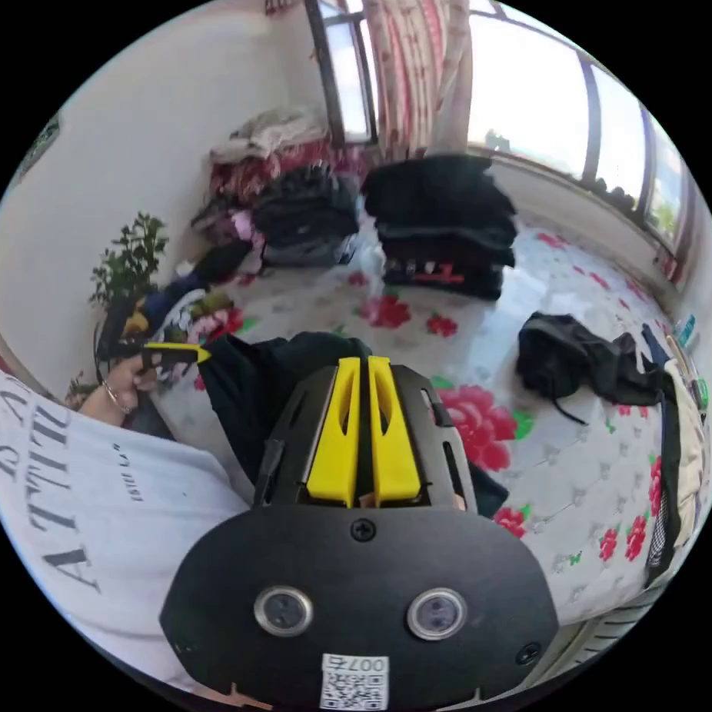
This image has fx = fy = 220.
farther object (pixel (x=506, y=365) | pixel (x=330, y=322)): pixel (x=330, y=322)
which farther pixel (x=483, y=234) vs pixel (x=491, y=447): pixel (x=483, y=234)
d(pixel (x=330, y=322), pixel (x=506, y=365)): 21 inches
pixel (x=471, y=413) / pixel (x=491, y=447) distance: 4 inches
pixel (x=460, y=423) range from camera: 17 inches
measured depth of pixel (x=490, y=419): 17 inches
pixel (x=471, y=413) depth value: 17 inches
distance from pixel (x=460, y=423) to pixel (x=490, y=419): 3 inches
